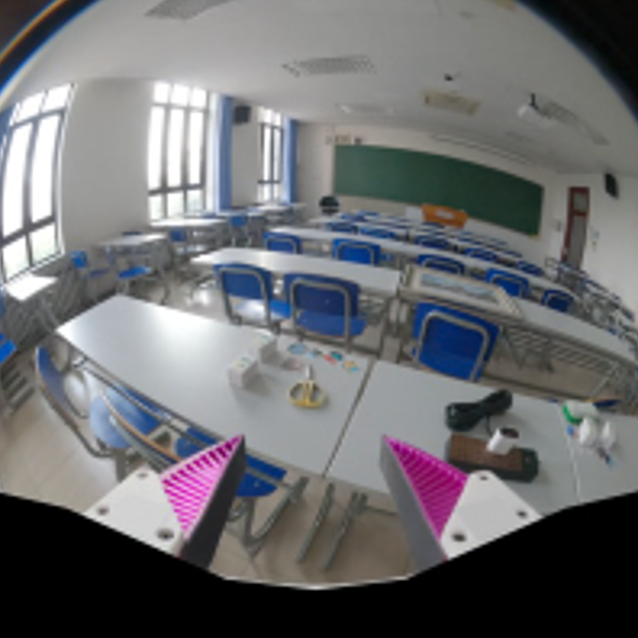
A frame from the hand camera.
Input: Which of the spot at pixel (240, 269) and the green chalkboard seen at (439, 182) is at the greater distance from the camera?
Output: the green chalkboard seen at (439, 182)
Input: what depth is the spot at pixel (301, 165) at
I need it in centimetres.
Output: 675.3 centimetres
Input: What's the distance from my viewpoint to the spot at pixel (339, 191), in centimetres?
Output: 673.5 centimetres
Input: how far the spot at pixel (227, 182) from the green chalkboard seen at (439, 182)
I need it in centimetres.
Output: 485.8 centimetres
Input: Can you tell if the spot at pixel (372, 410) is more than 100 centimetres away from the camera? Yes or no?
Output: no
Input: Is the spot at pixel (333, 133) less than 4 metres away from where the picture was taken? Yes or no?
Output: no
